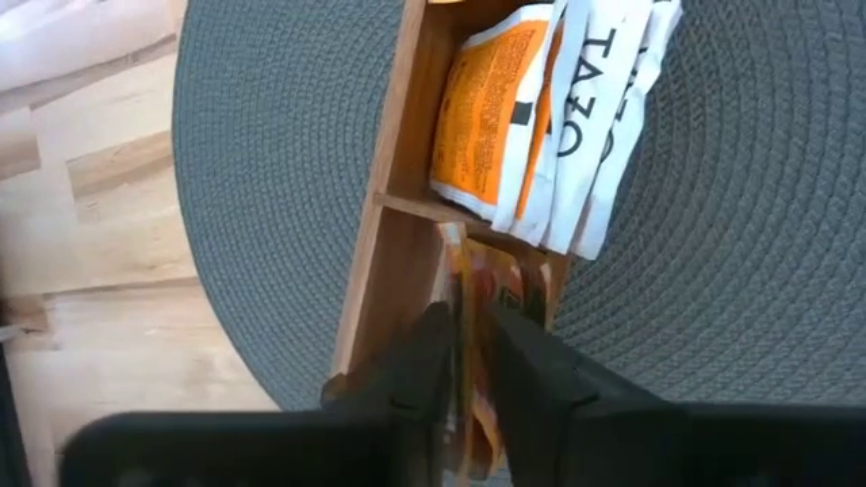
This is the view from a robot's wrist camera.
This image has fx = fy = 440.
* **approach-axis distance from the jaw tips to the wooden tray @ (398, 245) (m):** 0.075
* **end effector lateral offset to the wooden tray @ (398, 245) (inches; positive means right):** -0.9
